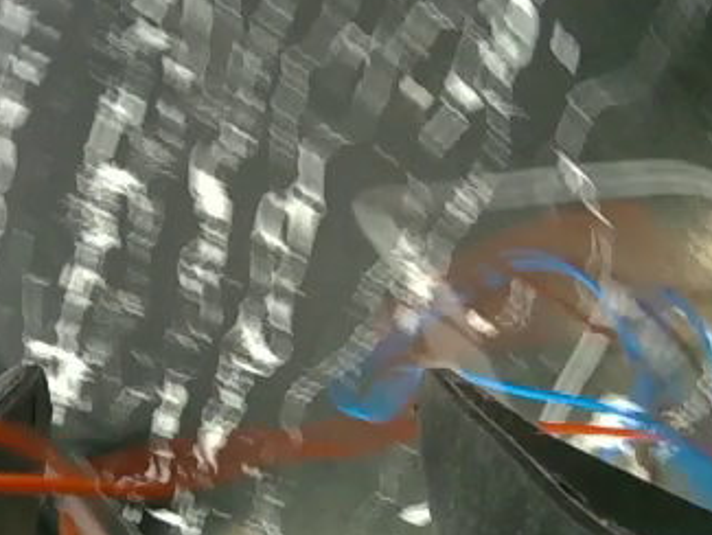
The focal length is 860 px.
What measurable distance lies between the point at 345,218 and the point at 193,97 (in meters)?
0.117

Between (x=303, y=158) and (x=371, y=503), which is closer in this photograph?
(x=371, y=503)

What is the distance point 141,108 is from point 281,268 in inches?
5.35

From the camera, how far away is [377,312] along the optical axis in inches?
13.09

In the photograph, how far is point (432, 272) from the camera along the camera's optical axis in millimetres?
317

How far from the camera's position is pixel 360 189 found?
1.119ft

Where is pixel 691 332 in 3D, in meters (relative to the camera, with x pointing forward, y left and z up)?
(0.259, -0.095, -0.019)

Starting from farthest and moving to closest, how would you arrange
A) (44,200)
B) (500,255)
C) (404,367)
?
(44,200)
(404,367)
(500,255)

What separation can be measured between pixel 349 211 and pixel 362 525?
122 mm

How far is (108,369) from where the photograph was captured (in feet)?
1.474

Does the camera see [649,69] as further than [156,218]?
No

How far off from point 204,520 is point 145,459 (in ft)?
0.172

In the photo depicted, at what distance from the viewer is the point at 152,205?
0.430 meters

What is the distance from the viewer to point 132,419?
1.423 ft

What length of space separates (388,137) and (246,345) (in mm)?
114

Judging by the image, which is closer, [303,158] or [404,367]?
[404,367]

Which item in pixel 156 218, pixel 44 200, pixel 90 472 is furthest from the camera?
pixel 44 200

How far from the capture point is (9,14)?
0.542m

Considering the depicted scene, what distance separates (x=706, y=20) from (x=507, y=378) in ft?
0.407

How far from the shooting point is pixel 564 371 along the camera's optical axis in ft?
0.929

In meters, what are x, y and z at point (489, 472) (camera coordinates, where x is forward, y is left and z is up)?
(0.108, -0.016, -0.025)

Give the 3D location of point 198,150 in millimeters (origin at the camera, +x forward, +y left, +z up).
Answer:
(407, 76, 56)

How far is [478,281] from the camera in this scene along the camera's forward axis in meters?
0.305
